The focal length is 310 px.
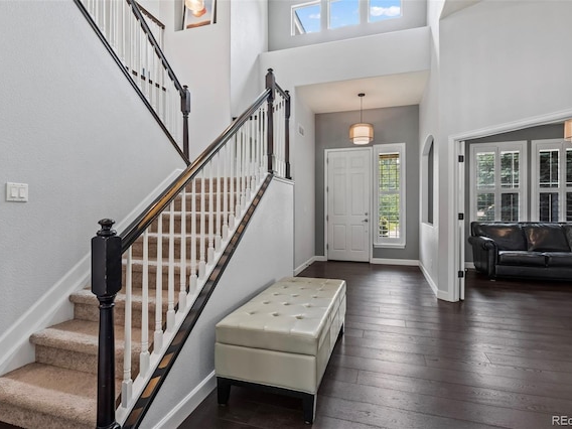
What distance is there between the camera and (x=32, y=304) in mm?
2022

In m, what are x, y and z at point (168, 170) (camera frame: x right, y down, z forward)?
(-1.29, -0.48, 3.44)

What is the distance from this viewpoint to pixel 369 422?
66.6 inches

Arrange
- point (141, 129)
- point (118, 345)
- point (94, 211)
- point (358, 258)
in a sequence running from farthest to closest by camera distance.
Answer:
1. point (358, 258)
2. point (141, 129)
3. point (94, 211)
4. point (118, 345)

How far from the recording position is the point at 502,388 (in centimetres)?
197

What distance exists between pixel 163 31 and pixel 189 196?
3.43 meters

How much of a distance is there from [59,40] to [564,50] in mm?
4229

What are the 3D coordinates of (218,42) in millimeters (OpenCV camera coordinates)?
(-1018, -2583, 4670)

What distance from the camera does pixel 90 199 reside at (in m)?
2.47

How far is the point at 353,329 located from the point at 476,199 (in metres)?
4.45

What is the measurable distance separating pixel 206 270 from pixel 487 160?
6.01m

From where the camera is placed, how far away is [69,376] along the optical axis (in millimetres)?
1808

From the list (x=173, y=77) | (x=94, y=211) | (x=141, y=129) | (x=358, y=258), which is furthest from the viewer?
(x=358, y=258)

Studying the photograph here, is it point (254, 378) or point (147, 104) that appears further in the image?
point (147, 104)

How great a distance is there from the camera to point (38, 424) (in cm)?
158

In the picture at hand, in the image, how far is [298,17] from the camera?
18.7 feet

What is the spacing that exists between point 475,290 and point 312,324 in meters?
3.57

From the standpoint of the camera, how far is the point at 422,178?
5.68m

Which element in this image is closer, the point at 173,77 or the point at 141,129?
the point at 141,129

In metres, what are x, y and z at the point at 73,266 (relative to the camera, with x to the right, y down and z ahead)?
(-1.56, 0.38, 2.31)

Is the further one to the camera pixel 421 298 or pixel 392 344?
pixel 421 298

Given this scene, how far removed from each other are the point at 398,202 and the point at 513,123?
3170mm

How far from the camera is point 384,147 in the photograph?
6215mm
